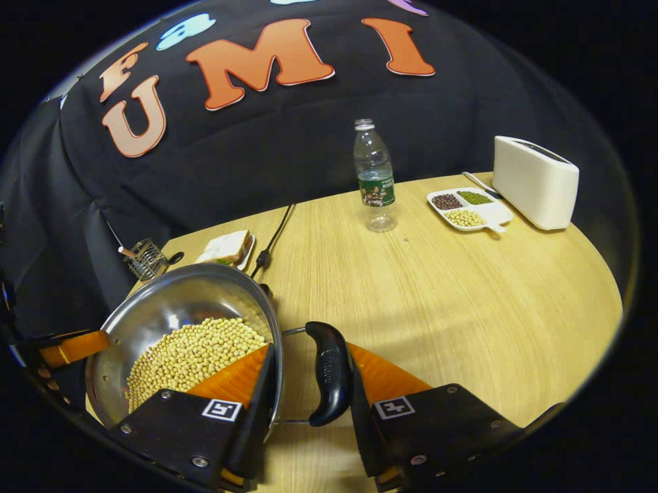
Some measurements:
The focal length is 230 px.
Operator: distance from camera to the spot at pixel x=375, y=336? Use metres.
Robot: ~0.240 metres
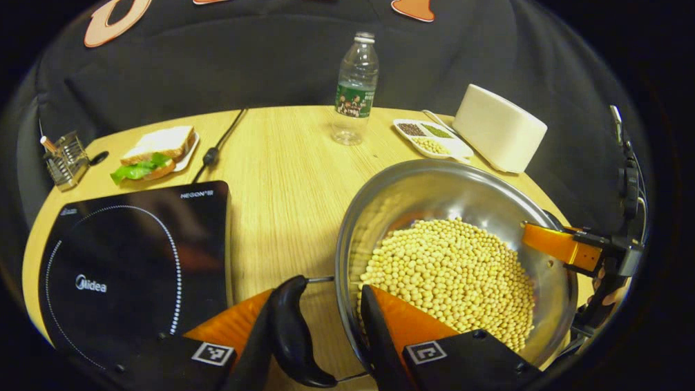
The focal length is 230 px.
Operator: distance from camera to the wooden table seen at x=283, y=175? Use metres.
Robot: ~0.294 metres
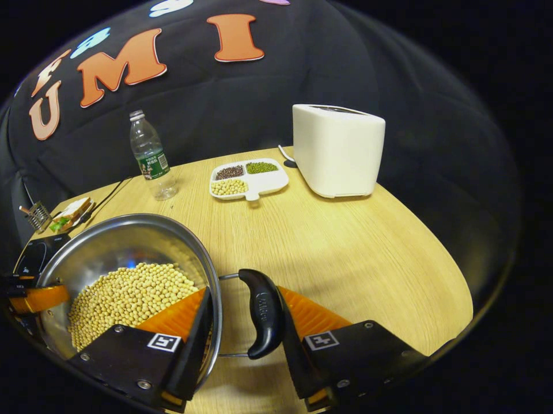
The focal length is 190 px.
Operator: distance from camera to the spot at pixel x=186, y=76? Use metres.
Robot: ~0.395 metres
